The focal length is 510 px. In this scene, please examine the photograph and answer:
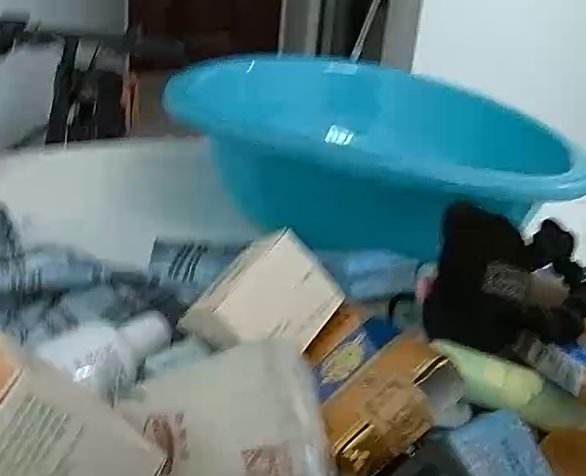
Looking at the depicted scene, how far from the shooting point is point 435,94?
1.747 ft

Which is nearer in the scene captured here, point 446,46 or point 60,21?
point 446,46

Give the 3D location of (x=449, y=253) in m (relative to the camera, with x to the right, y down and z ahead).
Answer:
(0.072, 0.005, 0.230)

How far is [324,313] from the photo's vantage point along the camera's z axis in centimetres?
22.8

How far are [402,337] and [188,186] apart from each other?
300mm

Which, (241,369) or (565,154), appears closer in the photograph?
(241,369)

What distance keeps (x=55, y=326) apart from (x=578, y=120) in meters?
2.004

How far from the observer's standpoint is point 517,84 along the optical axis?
1649 mm

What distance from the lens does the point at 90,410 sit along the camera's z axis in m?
0.131

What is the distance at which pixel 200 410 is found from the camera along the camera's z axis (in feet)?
0.545

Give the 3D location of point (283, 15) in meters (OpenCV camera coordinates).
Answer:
(-0.048, -1.866, 3.950)

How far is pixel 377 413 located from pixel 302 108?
1.369 feet

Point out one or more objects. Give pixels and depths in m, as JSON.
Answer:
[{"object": "pale green tube", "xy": [514, 388], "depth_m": 0.215}, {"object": "cream box", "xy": [32, 450], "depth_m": 0.118}, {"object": "white bottle", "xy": [111, 355], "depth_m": 0.209}, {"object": "white soft pack", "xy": [248, 434], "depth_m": 0.158}]

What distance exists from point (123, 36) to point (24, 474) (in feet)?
3.083

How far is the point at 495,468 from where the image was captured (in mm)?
176

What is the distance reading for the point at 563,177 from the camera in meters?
0.303

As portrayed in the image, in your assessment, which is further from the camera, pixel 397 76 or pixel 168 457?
pixel 397 76

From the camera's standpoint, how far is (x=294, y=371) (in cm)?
17.1
